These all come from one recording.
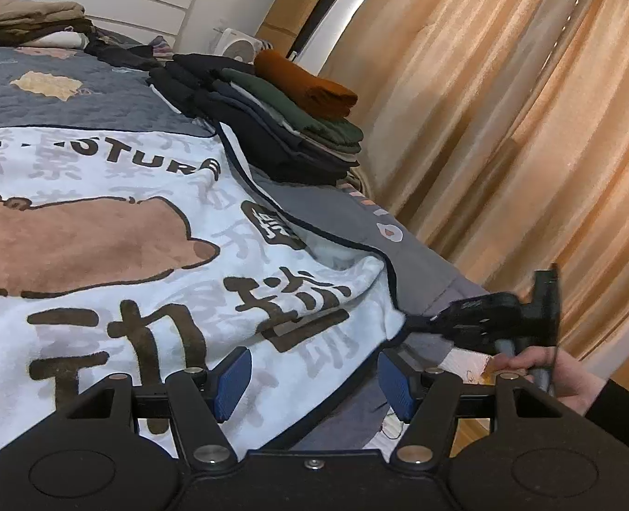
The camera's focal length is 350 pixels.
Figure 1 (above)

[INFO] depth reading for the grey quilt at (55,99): 54.7 cm.
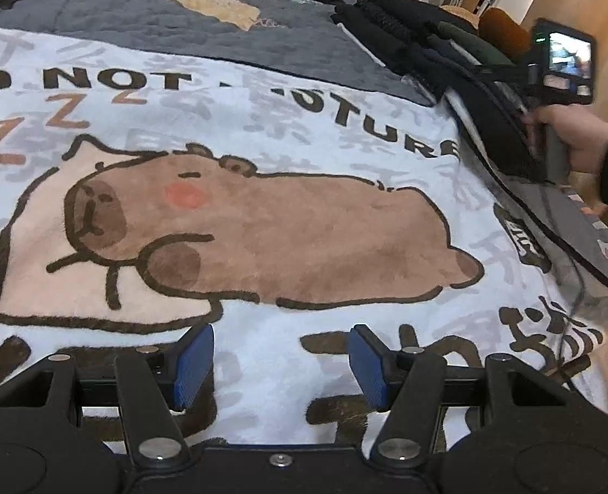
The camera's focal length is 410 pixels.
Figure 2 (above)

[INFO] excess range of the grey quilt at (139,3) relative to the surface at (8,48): 28.1 cm.
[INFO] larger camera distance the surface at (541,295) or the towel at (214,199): The surface at (541,295).
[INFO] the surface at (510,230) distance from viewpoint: 46.4 cm.
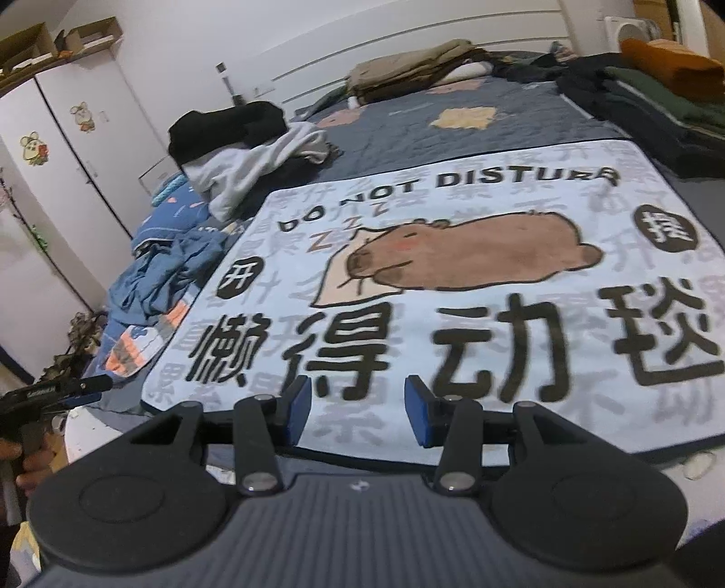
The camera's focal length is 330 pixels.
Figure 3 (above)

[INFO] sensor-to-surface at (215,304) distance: 58.6 cm.
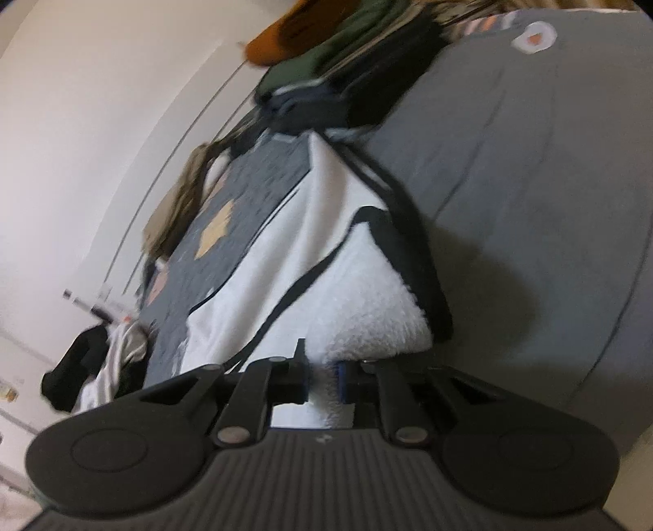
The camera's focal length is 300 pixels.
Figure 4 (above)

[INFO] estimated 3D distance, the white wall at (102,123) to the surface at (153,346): 147.2 cm.
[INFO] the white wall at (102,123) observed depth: 131.8 cm.
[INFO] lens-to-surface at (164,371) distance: 64.5 cm.
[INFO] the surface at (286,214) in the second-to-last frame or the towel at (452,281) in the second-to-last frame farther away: The surface at (286,214) in the second-to-last frame.
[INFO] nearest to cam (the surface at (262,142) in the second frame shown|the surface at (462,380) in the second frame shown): The surface at (462,380) in the second frame shown.
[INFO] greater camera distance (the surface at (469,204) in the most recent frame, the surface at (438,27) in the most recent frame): The surface at (438,27) in the most recent frame.
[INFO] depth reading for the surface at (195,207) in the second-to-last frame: 109.2 cm.
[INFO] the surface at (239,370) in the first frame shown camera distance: 11.7 cm.
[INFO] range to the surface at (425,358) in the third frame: 34.6 cm.
